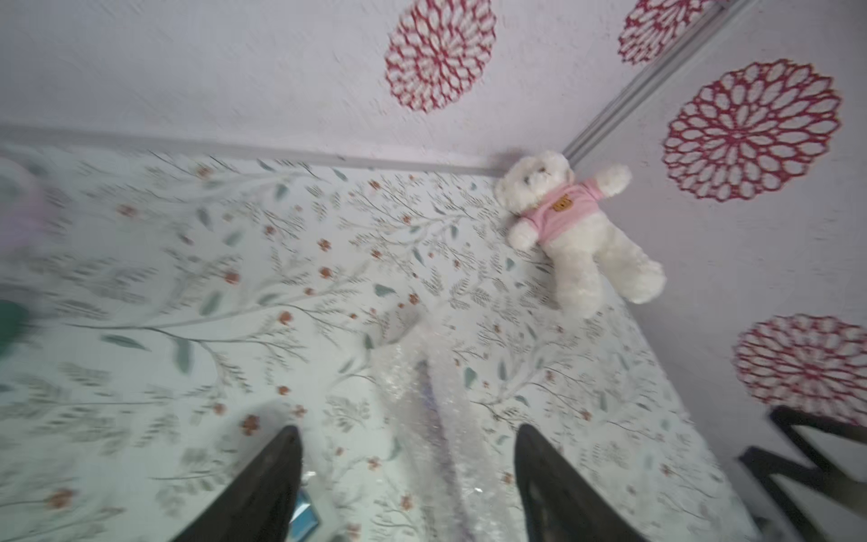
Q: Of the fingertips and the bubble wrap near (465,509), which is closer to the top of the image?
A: The fingertips are closer to the top edge than the bubble wrap near (465,509).
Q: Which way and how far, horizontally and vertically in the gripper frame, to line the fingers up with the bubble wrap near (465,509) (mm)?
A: Move the gripper 50 millimeters right and 232 millimeters down.
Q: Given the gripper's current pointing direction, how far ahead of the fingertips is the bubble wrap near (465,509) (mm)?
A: 97 millimeters from the fingertips.
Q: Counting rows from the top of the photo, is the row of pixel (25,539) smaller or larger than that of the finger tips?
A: The row number is larger for pixel (25,539).
